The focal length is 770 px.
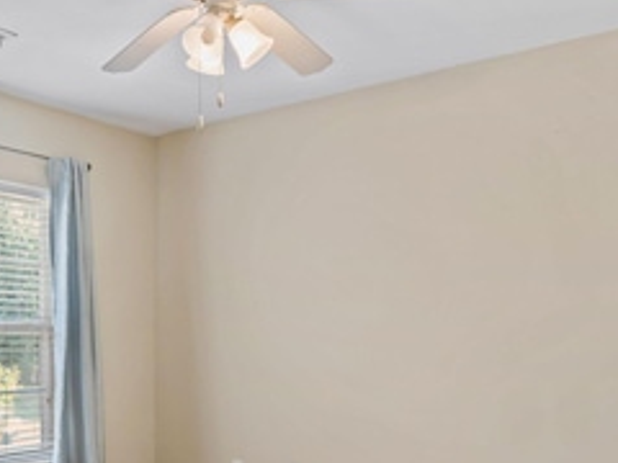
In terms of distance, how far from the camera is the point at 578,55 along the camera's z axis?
3773 mm

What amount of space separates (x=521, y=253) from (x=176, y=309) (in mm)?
2192

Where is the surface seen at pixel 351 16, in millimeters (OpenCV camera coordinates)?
(150, -869, 3374)

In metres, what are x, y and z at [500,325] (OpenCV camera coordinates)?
(0.90, 0.47, 3.81)

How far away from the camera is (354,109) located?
14.3ft

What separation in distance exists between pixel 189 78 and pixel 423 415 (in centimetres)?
210

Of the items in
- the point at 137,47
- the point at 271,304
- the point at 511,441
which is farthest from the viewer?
the point at 271,304

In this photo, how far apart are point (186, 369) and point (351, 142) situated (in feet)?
5.73

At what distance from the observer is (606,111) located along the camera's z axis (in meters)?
3.68

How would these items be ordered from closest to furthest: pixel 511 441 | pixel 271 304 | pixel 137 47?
pixel 137 47
pixel 511 441
pixel 271 304

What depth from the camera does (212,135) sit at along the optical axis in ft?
16.0

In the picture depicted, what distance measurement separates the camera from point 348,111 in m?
4.38

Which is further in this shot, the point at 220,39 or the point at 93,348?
the point at 93,348

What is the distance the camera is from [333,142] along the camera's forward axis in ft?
14.5

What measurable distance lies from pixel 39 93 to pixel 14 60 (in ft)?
1.70

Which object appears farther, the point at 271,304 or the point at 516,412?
the point at 271,304

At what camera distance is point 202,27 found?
2763 mm

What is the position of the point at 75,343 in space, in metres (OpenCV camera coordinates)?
(-1.35, 0.64, 4.22)

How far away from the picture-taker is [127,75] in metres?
3.90

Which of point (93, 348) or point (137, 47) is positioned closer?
point (137, 47)

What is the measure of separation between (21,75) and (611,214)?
9.45 ft

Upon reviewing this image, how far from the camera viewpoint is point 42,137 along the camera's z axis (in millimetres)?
4330

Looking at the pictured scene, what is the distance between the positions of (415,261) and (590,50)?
1220mm
